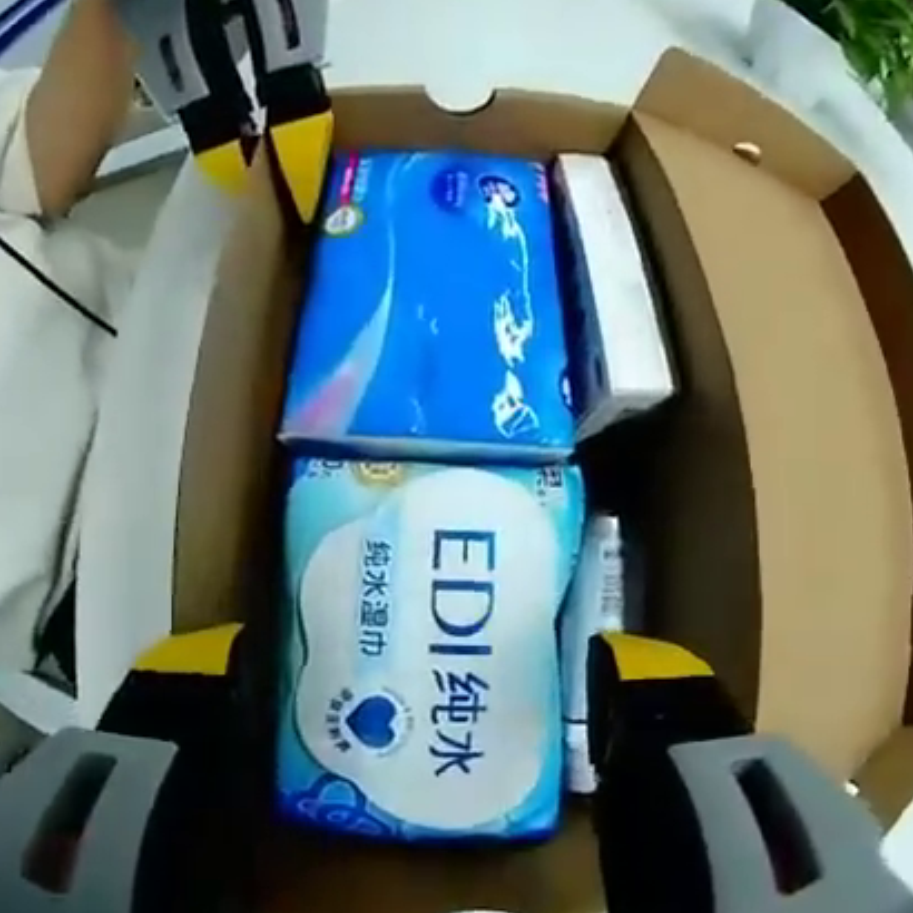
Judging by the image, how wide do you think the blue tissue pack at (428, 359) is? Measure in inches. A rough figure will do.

4 inches

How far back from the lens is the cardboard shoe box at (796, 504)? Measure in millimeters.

104 millimeters

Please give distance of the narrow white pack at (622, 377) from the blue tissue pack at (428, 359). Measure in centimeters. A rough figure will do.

6 centimeters

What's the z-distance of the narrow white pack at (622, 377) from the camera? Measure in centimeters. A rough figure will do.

14 centimeters

